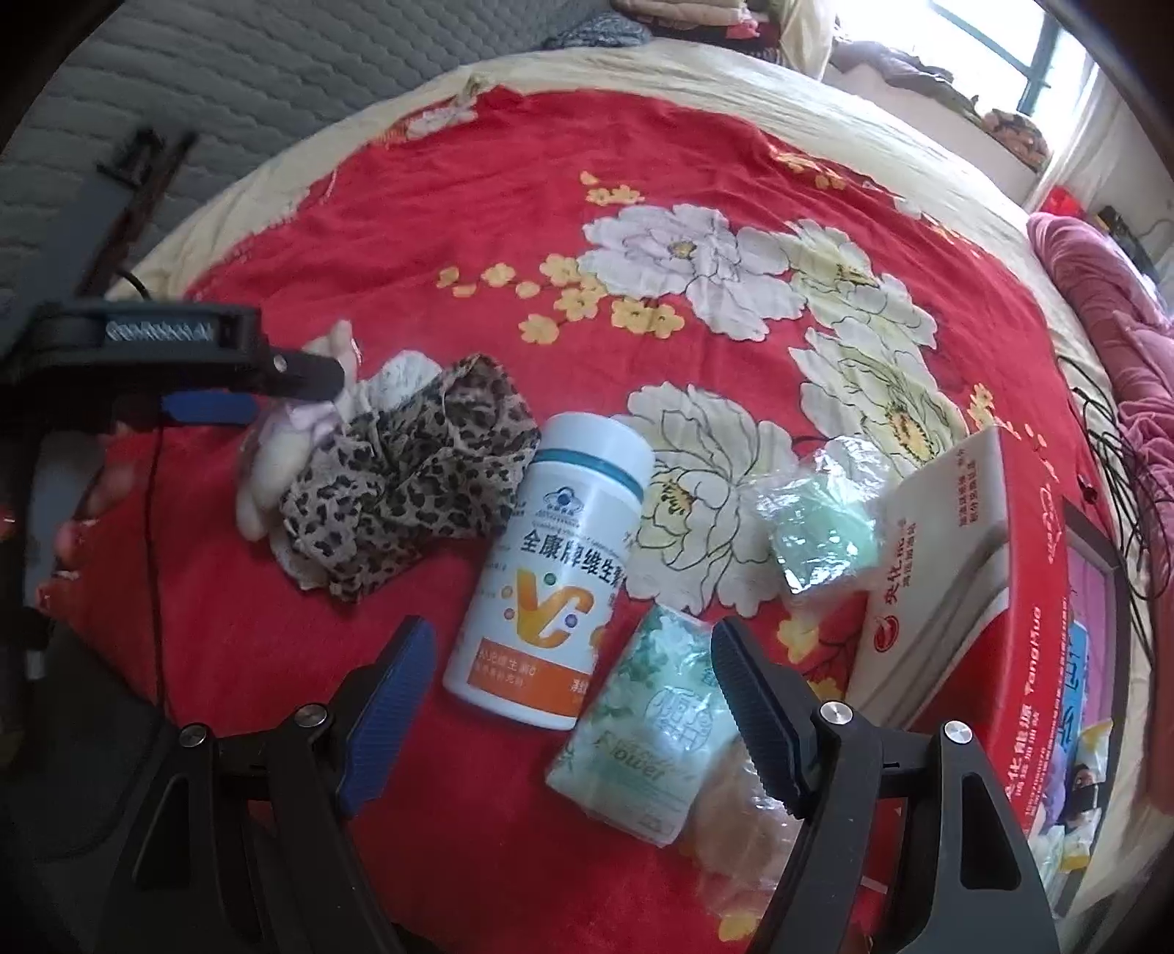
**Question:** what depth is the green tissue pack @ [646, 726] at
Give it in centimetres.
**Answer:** 13.6

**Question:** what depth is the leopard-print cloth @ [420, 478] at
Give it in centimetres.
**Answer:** 14.7

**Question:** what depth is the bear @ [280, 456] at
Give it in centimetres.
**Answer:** 13.8

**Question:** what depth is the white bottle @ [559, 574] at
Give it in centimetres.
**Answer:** 14.2

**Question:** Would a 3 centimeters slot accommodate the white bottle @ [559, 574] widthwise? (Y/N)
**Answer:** N

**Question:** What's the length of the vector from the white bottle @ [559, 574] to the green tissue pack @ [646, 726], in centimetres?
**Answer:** 5.9

